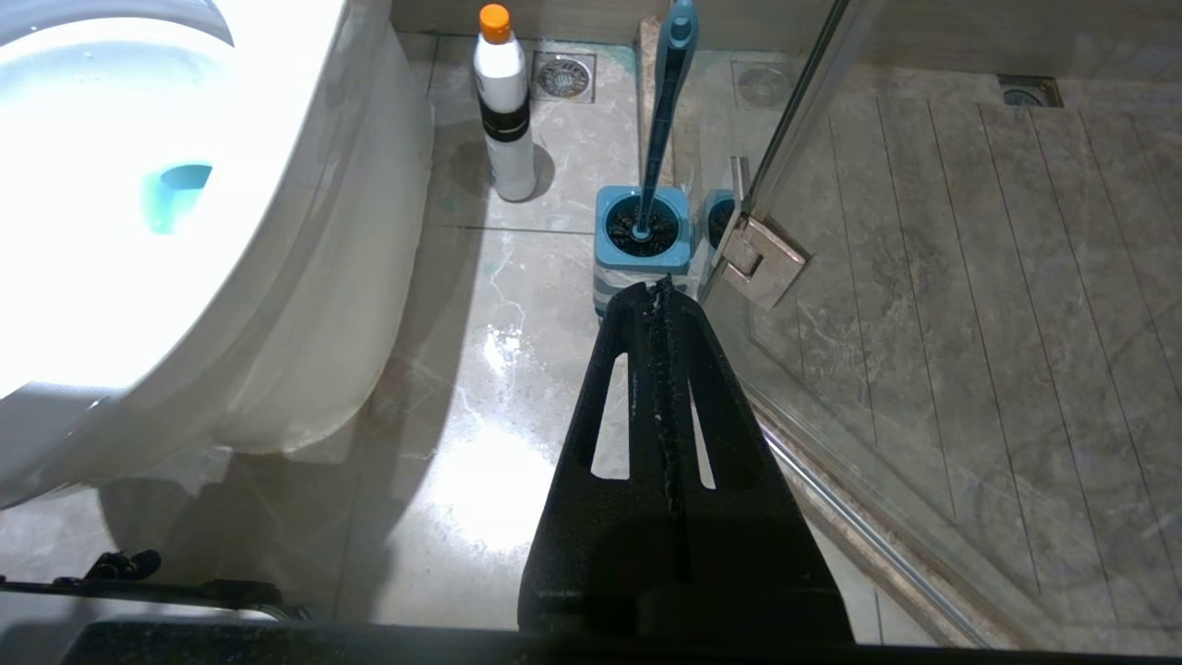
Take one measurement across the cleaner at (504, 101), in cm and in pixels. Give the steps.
Actual span ≈ 5.5 cm
Endpoints: (480, 104), (527, 100)
Span in the image = √((527 − 480)² + (104 − 100)²) = 47 px
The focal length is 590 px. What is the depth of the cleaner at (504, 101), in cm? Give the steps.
Distance = focal length × actual span ÷ span in the image = 590 × 5.5 ÷ 47 = 69.0 cm
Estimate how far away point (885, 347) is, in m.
0.471
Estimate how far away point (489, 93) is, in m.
0.671
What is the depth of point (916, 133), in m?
0.330
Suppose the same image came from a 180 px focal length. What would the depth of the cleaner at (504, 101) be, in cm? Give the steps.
Distance = focal length × actual span ÷ span in the image = 180 × 5.5 ÷ 47 = 21.1 cm
